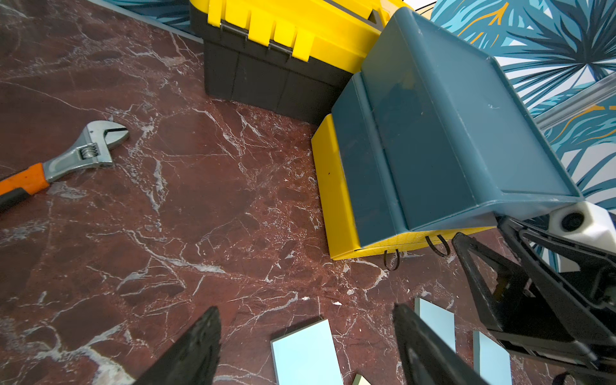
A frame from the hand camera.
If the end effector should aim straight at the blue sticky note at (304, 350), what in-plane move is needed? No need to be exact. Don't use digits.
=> three millimetres left, then one hundred ninety millimetres down
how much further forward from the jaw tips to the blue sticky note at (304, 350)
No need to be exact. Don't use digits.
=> eighty-nine millimetres
